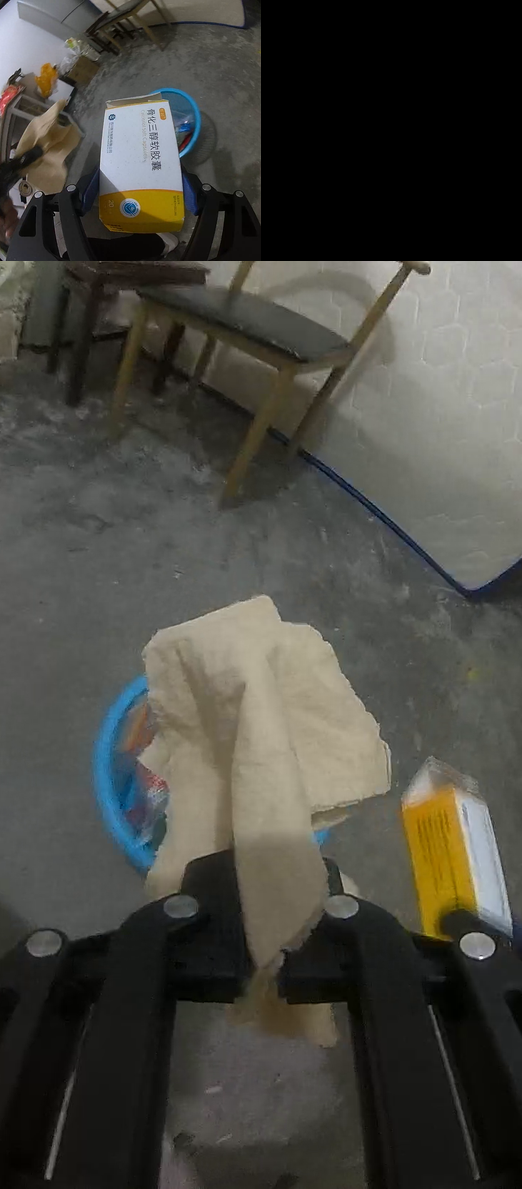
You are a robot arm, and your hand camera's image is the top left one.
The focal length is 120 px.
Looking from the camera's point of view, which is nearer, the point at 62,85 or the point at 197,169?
the point at 197,169

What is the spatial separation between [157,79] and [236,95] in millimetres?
474

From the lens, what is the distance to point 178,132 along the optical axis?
0.35 metres

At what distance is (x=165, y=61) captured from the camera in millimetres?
704

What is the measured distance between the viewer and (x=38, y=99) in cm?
147.2

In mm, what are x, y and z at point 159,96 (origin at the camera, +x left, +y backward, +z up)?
(-34, -138, 40)

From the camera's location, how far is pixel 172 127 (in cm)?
10.7

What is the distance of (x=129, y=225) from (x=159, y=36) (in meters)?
1.19

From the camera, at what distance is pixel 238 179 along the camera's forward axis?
12.29 inches

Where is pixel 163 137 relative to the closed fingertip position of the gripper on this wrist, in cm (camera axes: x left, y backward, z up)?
(-2.0, 2.4, 3.3)

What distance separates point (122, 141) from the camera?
110 mm

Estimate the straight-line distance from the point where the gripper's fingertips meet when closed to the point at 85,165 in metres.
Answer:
0.90

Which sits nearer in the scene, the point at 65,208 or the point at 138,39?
the point at 65,208

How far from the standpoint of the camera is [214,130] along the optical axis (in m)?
0.43

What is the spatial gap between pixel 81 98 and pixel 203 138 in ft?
4.25

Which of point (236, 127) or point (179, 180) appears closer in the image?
point (179, 180)

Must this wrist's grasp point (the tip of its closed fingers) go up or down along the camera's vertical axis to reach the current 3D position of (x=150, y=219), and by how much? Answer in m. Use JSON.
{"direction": "down", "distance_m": 0.026}

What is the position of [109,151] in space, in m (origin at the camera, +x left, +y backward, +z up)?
(0.019, -0.108, -0.019)

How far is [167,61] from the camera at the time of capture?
2.277ft

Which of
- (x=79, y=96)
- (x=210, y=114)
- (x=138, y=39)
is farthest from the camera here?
(x=79, y=96)

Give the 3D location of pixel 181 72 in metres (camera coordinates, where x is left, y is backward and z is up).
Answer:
(-0.287, -0.610, 0.335)

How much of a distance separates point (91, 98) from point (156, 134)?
1165 millimetres

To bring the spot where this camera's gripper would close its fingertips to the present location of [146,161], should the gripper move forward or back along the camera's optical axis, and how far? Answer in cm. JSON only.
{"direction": "back", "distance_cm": 3.2}

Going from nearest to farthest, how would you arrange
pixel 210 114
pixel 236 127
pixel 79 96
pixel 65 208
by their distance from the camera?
1. pixel 65 208
2. pixel 236 127
3. pixel 210 114
4. pixel 79 96

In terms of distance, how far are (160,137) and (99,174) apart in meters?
0.06

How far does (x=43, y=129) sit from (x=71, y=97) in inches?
63.39

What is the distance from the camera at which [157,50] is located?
0.79 metres
